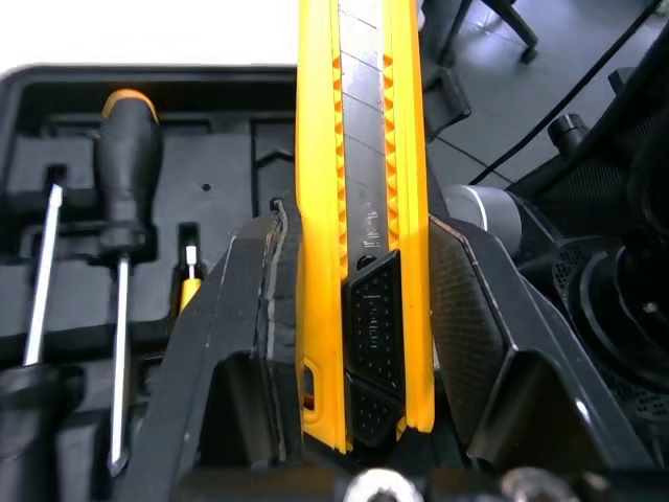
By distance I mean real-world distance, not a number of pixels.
distance from the spot at pixel column 256, row 271 to the spot at pixel column 560, row 320 is roughly 4.7 centimetres
Comparing the spot at pixel column 393, row 419 and the spot at pixel column 72, row 75, the smaller distance from the camera belongs to the spot at pixel column 393, row 419.
In this image, the depth of the spot at pixel column 256, row 271 is roughly 6.6 centimetres.
